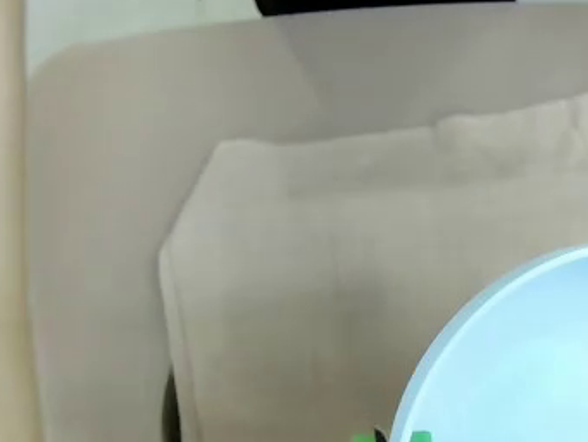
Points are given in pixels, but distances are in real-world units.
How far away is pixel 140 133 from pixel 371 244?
0.177 m

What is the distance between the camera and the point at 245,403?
15.40 inches

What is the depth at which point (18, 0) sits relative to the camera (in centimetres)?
22.8

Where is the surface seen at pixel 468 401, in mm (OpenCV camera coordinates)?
(44, 46, 150)

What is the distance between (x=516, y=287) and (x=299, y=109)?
32.2 centimetres

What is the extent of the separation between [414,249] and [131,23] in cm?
109.0

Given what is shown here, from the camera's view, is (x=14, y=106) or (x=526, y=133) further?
(x=526, y=133)

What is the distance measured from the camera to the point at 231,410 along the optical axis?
1.280ft

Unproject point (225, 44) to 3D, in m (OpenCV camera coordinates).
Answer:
(-0.052, -0.129, 0.445)

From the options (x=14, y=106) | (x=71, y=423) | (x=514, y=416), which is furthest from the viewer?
(x=71, y=423)

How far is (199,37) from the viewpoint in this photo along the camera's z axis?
444mm

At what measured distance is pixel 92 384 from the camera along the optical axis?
1.292 ft

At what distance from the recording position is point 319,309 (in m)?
0.405

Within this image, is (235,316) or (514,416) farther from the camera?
(235,316)

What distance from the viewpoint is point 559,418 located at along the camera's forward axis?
15.5 cm

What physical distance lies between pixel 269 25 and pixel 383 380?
0.875 feet

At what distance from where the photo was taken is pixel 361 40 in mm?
455

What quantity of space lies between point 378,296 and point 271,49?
193 mm

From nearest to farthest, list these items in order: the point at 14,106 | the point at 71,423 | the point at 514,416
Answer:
the point at 514,416
the point at 14,106
the point at 71,423

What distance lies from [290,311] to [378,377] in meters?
0.072

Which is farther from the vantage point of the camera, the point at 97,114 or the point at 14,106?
the point at 97,114

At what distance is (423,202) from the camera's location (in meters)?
0.422

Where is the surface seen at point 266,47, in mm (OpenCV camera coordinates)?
(-21, -127, 447)
